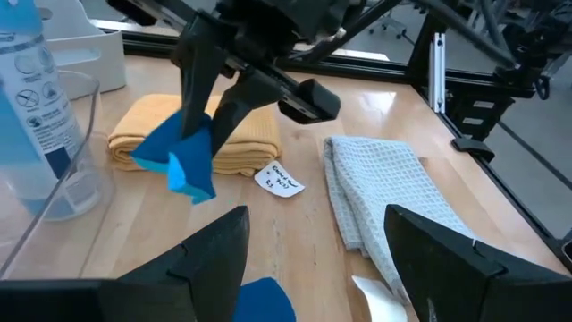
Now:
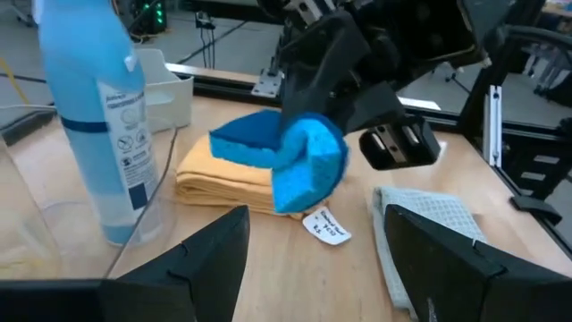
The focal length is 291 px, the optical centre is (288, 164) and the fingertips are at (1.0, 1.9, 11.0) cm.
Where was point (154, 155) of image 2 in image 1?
[73, 114]
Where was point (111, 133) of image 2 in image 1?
[5, 87]
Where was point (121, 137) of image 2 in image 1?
[21, 91]
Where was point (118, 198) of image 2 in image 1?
[34, 166]
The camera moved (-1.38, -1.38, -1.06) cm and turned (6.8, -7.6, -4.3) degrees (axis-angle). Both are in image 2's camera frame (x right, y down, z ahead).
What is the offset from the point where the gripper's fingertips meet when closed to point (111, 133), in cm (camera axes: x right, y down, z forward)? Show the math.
Match in image 1: (5, 87)
Lens distortion: small
Corrected for the turn = (5, 87) rotated by (-6.8, 7.6, 4.3) degrees = (82, 112)
Shift in x = 82 - 111 = -29 px
Pixels from centre = 82 - 288 = -206 px
Depth = (focal length * move right - pixels from centre * move ahead) / shift = (291 * (-1.38) - (-206) * (-1.06)) / (-29) = (-401.58 - 218.36) / (-29) = -619.94 / (-29) = 21.4 cm
Right of the camera: about -13.2 cm
Down from the camera: about -2.3 cm
Offset = (right, down, depth) - fingertips = (-13.2, -2.3, 21.4) - (1.0, 1.9, 11.0) = (-14.2, -4.2, 10.4) cm
Between the fingers? no
